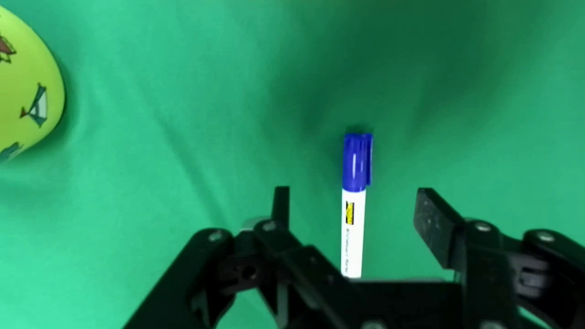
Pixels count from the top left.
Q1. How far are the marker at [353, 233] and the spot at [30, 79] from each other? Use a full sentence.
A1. As the crow flies, the marker at [353, 233] to the spot at [30, 79] is 209 millimetres.

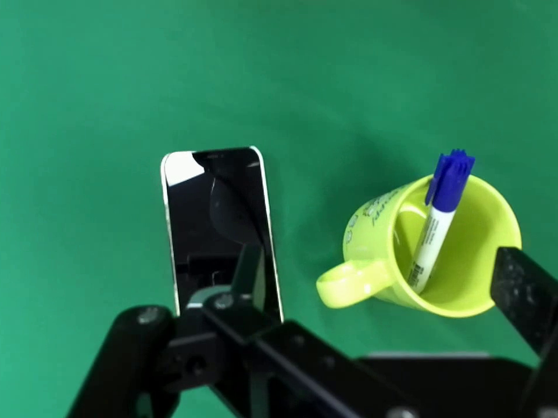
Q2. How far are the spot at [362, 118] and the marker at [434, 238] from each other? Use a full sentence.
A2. As the crow flies, the spot at [362, 118] to the marker at [434, 238] is 126 millimetres.

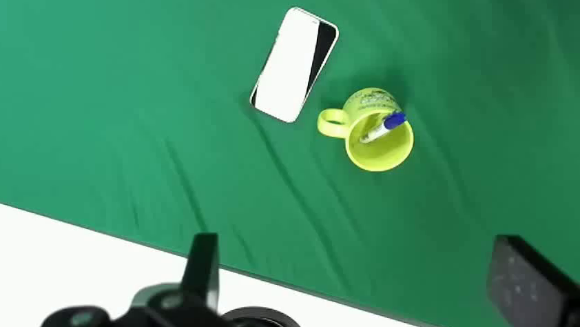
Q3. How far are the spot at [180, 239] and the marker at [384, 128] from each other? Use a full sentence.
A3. As the crow flies, the spot at [180, 239] to the marker at [384, 128] is 400 millimetres.

